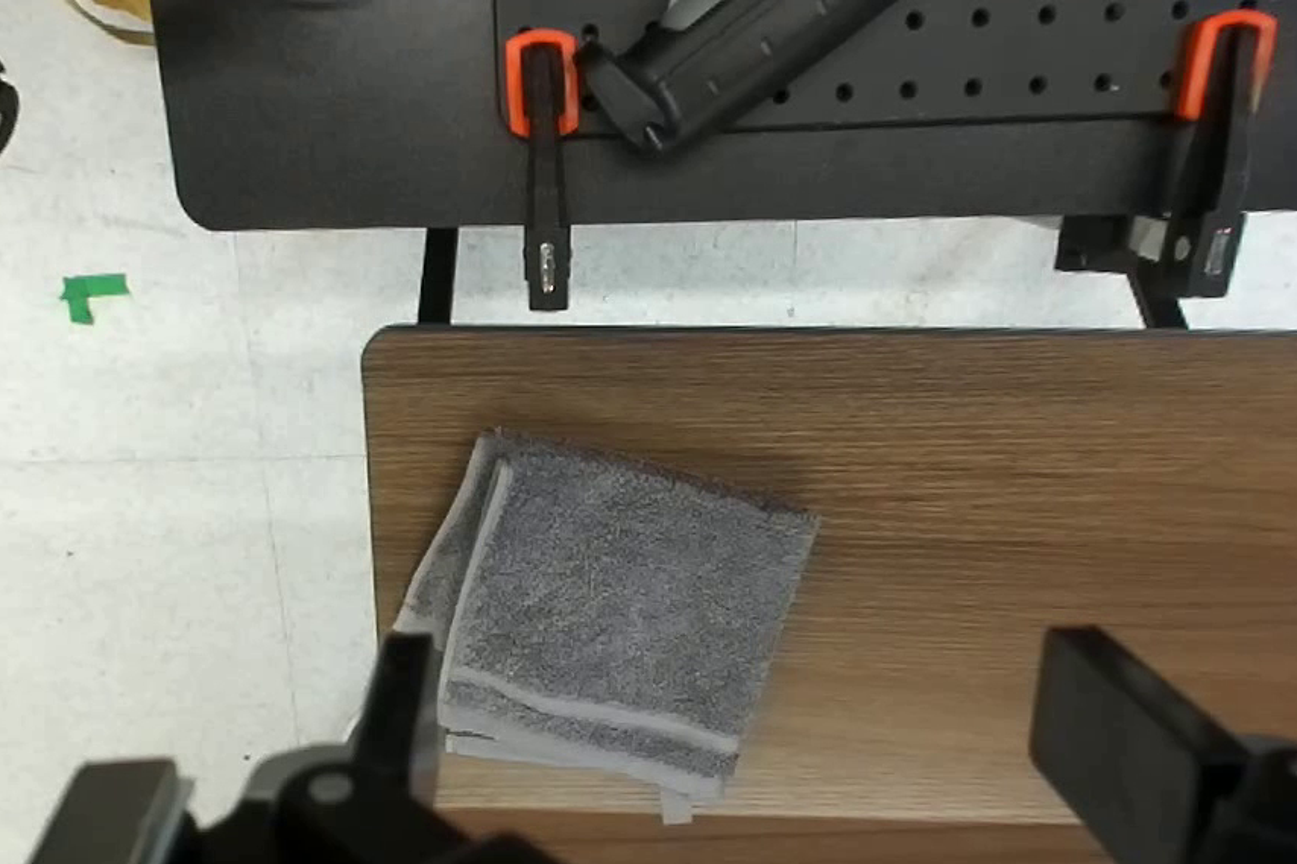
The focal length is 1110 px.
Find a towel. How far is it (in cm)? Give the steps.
Pixel: (605, 582)
Edge pixels: (419, 568), (767, 672)
Size in the image = sqrt((767 - 419)^2 + (672 - 568)^2) = 363 px
Real size ≈ 18.5 cm
Distance = focal length * real size / size in the image = 1110 * 18.5 / 363 = 56.6 cm
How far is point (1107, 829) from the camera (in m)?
0.14
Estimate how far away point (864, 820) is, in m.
0.64
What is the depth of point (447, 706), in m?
0.58
